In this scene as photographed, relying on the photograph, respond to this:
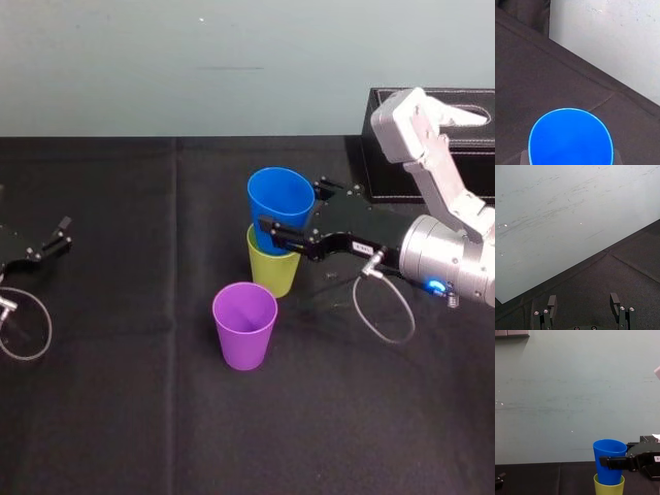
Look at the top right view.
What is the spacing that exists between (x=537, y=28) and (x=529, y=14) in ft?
0.183

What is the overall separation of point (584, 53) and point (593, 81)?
0.481 m

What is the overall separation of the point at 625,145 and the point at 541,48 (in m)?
0.322

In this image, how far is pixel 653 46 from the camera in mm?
736

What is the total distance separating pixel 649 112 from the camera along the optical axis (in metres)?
0.441

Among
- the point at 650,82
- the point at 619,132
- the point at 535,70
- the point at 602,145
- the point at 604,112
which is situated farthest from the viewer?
the point at 650,82

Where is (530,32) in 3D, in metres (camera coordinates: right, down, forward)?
(-0.130, -0.140, 0.658)

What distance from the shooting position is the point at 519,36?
2.053 ft

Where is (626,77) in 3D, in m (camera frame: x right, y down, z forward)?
(0.169, -0.017, 0.851)

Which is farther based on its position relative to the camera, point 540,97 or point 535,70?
point 535,70

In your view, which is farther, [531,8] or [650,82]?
[531,8]

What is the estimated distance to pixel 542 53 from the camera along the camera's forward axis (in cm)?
57.1

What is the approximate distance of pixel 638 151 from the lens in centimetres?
36.7

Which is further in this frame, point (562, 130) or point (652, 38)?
point (652, 38)

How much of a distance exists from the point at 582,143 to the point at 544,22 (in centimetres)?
75.0

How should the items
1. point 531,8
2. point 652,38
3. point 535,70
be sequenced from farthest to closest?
1. point 531,8
2. point 652,38
3. point 535,70

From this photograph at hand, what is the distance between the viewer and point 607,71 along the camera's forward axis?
2.977 ft

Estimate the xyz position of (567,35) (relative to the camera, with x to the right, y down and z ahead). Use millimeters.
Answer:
(-45, -197, 1012)

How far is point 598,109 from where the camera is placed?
1.415ft

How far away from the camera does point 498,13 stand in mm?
743

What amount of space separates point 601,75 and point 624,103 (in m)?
0.096

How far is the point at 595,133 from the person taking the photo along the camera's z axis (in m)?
0.179

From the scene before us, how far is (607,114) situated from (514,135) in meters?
0.165
